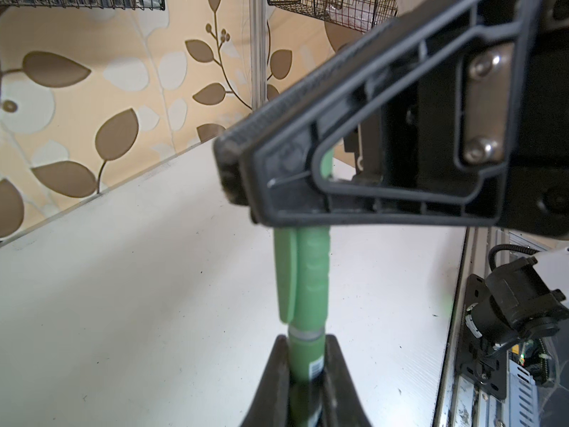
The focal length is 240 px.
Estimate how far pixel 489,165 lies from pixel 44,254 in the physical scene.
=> 609 mm.
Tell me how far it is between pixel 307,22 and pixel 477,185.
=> 722 mm.
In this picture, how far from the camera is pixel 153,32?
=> 514 mm.
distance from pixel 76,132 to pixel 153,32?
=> 238 mm.
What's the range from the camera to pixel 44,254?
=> 449 mm.
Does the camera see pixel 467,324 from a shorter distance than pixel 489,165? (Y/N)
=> N.
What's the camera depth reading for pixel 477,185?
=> 64 mm.
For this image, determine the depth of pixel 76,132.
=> 493 mm.
